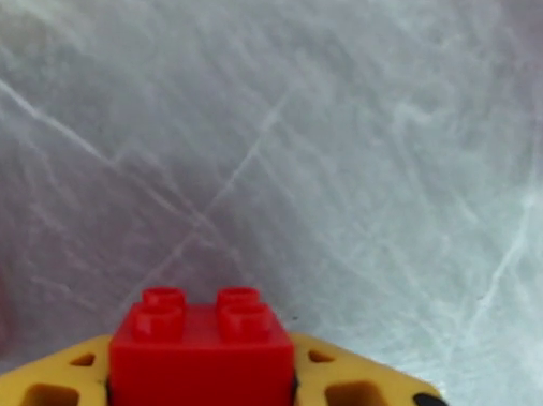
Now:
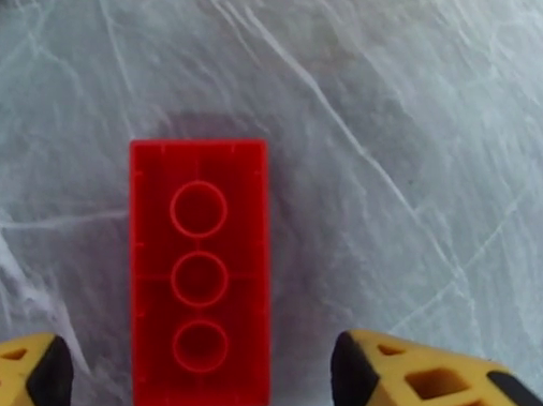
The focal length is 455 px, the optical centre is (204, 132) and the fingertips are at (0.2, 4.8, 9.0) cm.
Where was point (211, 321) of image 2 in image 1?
out of view
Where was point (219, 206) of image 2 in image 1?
out of view
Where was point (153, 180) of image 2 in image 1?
out of view
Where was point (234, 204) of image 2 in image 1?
out of view
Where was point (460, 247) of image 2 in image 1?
[193, 189]
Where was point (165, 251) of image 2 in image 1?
out of view
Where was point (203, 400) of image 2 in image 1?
out of view
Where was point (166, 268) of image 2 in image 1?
out of view
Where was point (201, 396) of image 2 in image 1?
out of view
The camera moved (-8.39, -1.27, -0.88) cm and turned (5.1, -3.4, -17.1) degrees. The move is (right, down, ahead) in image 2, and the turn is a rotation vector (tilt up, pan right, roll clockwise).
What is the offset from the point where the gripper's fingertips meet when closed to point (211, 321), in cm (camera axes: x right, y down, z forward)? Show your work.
Match in image 1: out of view, so can't triangulate
Depth by eye ≈ 9.5 cm
Right of the camera ≈ 0.2 cm
Down from the camera ≈ 4.2 cm
From the fingertips = (right, down, depth) - fingertips = (0.2, 4.2, 9.5) - (0.2, 4.8, 9.0) = (0.0, -0.6, 0.5) cm
Between the fingers? maybe
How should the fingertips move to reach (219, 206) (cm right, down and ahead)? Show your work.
Match in image 1: out of view, so can't triangulate
Depth by eye ≈ 10.0 cm
Right of the camera = (x - centre x) · depth / focal length = (219 - 204) · 10.0 / 455 = 0.3 cm
Down from the camera = (y - centre y) · depth / focal length = (206 - 132) · 10.0 / 455 = 1.6 cm
From the fingertips = (right, down, depth) - fingertips = (0.3, 1.6, 10.0) - (0.2, 4.8, 9.0) = (0.1, -3.2, 1.0) cm
Between the fingers? no
